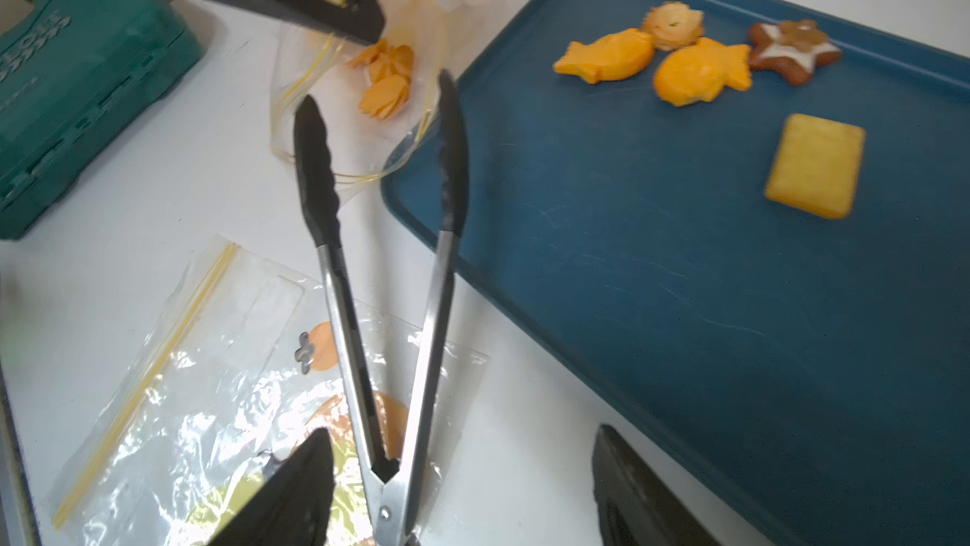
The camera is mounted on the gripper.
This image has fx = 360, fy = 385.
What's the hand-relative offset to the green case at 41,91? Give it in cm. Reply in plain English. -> To get to the green case at 41,91: 35.7 centimeters left, 5.6 centimeters up and 26.6 centimeters forward.
